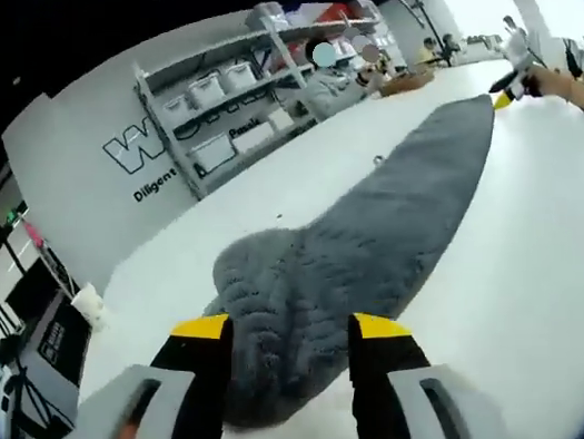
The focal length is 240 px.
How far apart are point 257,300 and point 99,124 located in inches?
105.21

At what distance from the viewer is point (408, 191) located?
0.874 feet

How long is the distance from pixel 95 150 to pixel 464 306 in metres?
2.750

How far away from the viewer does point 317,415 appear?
0.372 feet

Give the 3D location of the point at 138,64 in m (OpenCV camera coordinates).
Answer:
(-1.712, -1.726, 1.780)

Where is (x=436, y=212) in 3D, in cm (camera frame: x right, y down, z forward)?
(15.2, -0.7, 21.4)

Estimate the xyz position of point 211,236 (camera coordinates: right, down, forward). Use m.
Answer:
(-0.171, 0.037, 0.483)

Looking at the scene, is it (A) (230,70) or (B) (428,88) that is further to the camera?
(A) (230,70)

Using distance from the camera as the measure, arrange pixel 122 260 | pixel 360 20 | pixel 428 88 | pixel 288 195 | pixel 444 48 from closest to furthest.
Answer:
pixel 288 195 < pixel 428 88 < pixel 444 48 < pixel 122 260 < pixel 360 20

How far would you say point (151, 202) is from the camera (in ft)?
7.073

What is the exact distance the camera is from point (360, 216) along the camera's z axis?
0.268 metres

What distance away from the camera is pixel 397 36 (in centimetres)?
381.4

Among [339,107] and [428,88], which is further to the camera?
[339,107]

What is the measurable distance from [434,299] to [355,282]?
70 millimetres

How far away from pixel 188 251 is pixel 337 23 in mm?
3739

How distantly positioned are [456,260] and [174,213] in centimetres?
256.4

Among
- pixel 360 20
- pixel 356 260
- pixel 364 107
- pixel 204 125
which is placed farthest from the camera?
pixel 360 20

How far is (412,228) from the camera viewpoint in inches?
8.38

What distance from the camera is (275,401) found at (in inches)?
5.10

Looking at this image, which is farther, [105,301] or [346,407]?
[105,301]

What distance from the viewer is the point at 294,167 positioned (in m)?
0.636

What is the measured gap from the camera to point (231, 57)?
233.7 cm

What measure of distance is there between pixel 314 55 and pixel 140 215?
2.197 m
